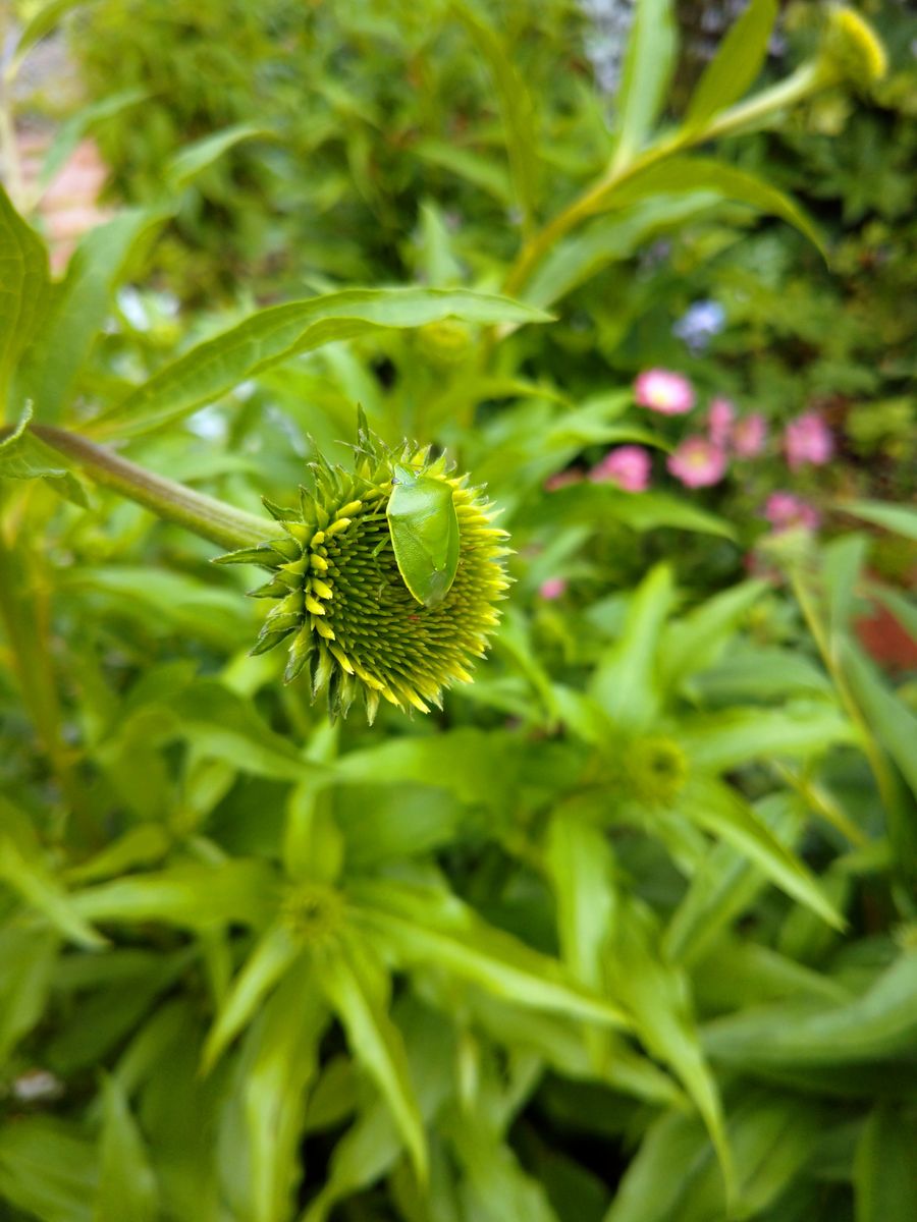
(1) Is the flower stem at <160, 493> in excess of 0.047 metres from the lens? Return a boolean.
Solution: True
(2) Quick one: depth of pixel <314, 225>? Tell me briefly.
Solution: I'd say 0.412 metres.
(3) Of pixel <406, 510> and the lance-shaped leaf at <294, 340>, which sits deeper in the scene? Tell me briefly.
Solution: The lance-shaped leaf at <294, 340> is further.
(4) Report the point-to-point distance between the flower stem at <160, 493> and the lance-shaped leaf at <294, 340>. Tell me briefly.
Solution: About 0.021 metres, straight-line.
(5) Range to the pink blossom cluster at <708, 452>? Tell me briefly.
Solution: Roughly 0.367 metres from the viewpoint.
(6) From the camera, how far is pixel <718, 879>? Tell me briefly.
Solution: I'd estimate 0.192 metres.
